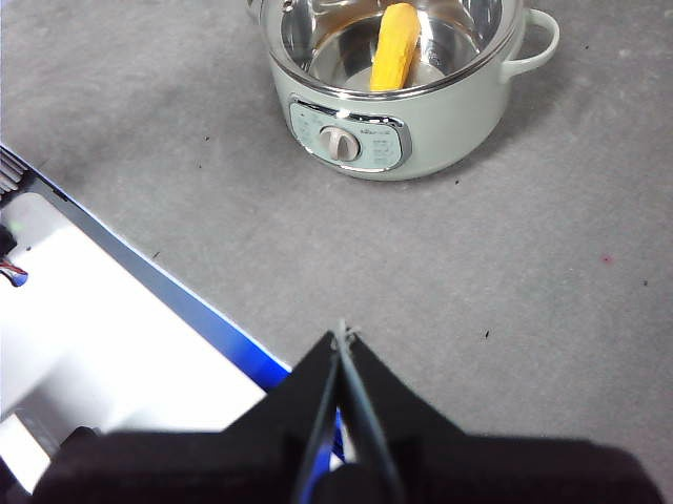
How much distance separates the camera from the corn?
around 47.4 centimeters
If you measured from the camera, how much farther would the point at [29, 84] be than the point at [330, 333]?
around 51.7 centimeters
Please tell me the depth of the point at [530, 327] as seen from the camera.
around 42.3 centimeters
Point to the pot.
[399, 116]
